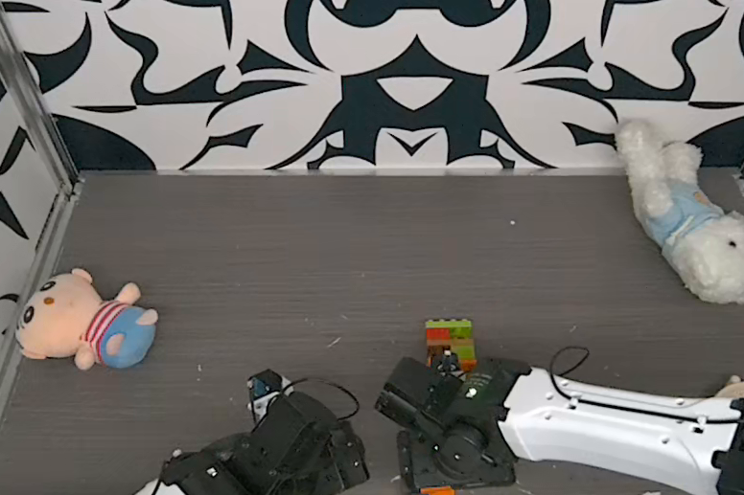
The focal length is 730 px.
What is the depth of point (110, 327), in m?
0.952
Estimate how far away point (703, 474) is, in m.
0.481
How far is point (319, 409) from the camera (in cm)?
68.7
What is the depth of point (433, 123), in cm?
119.3
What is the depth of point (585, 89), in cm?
116.1
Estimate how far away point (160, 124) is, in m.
1.196
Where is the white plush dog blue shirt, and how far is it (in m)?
(710, 245), 1.020 m
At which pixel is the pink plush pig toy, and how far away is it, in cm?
(61, 314), 94.9 cm
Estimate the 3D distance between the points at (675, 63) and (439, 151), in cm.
39.5
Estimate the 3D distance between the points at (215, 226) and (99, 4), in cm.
38.0
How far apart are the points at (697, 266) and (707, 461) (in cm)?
57.2
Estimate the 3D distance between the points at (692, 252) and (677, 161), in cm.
22.0
